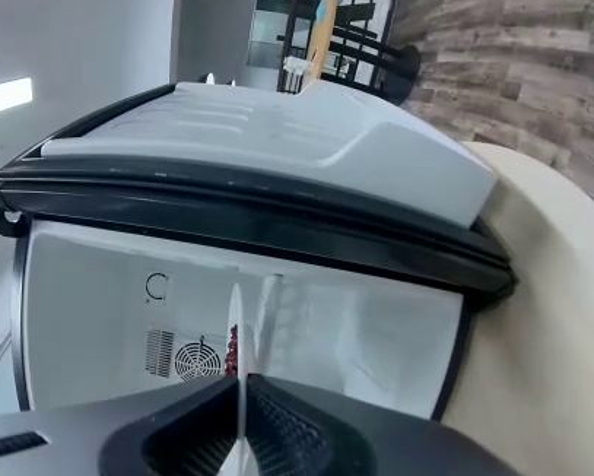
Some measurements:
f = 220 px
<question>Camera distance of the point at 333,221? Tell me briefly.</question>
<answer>The point at 333,221 lies at roughly 13.6 centimetres from the camera.</answer>
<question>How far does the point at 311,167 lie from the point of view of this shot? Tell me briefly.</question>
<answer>The point at 311,167 lies at roughly 14.1 centimetres from the camera.</answer>
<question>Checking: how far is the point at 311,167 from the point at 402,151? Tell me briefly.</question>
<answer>Measured point to point, the point at 311,167 and the point at 402,151 are 6.1 centimetres apart.</answer>
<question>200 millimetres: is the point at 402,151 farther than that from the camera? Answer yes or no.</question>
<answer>no</answer>
